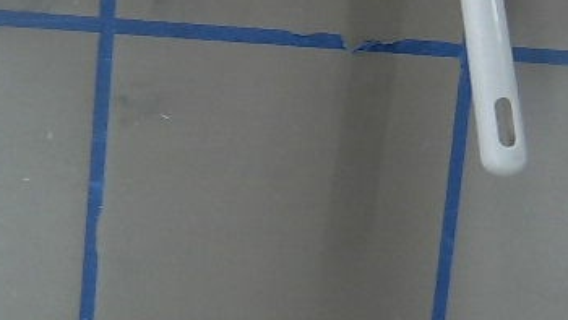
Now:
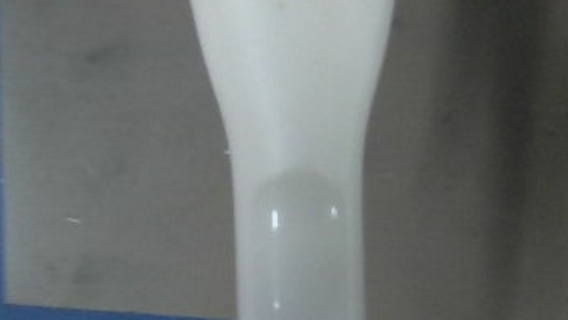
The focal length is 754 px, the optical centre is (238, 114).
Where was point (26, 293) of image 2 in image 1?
[127, 11]
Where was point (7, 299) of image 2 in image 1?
[116, 15]
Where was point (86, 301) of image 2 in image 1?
[161, 16]
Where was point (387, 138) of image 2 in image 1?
out of view
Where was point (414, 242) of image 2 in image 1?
out of view
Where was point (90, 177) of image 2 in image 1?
out of view
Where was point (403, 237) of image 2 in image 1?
out of view
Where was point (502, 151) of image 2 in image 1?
out of view
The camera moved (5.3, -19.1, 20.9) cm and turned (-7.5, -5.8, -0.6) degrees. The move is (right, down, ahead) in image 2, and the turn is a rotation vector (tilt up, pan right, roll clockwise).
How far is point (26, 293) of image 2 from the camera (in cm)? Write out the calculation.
In image 1: (127, 11)
Lens distortion: small
With the camera's turn undone = (127, 11) rotated by (7.5, 5.8, 0.6) degrees = (204, -91)
Shift in y = -91 - 293 = -384 px
Pixels from centre = -91 - 114 = -205 px
Depth = (focal length * move down - pixels from centre * move ahead) / shift = (754 * (-19.1) - (-205) * 20.9) / (-384) = (-14401.4 - (-4284.5)) / (-384) = -10116.9 / (-384) = 26.3 cm
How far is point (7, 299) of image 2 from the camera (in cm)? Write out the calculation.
In image 1: (116, 15)
Lens distortion: small
With the camera's turn undone = (116, 15) rotated by (7.5, 5.8, 0.6) degrees = (193, -87)
Shift in y = -87 - 299 = -386 px
Pixels from centre = -87 - 114 = -201 px
Depth = (focal length * move down - pixels from centre * move ahead) / shift = (754 * (-19.1) - (-201) * 20.9) / (-386) = (-14401.4 - (-4200.9)) / (-386) = -10200.5 / (-386) = 26.4 cm
